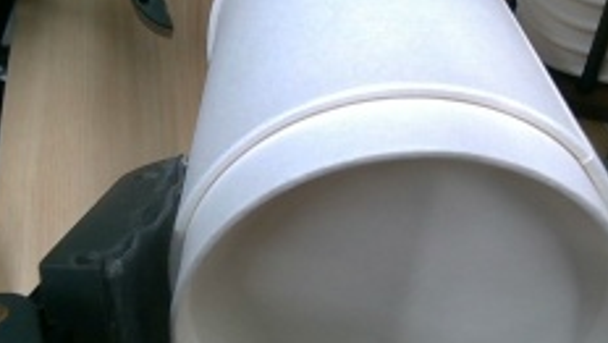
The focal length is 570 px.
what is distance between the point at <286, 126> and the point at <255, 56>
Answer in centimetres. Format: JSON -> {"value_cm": 2.1}
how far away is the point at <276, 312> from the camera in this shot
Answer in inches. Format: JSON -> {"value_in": 3.1}
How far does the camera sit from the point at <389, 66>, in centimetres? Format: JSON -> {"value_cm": 7.2}
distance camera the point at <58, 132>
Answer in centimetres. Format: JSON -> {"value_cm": 31.2}
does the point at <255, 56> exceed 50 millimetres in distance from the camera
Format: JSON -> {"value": true}
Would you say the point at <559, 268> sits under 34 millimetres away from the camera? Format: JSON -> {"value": false}
